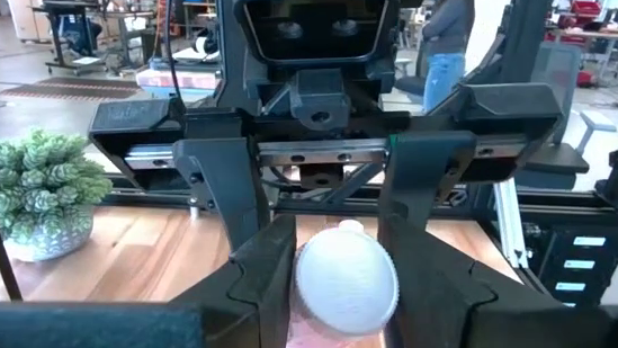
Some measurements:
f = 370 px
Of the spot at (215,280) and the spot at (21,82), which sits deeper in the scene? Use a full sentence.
Of the spot at (215,280) and the spot at (21,82), the more remote from the camera is the spot at (21,82).
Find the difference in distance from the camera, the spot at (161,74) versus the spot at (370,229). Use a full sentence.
From the camera, the spot at (161,74) is more distant than the spot at (370,229) by 99.1 cm.
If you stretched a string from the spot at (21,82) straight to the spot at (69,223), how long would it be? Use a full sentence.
The spot at (21,82) and the spot at (69,223) are 515.7 cm apart.
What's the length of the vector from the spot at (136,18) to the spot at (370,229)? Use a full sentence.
Taking depth into account, the spot at (136,18) and the spot at (370,229) are 579.5 cm apart.
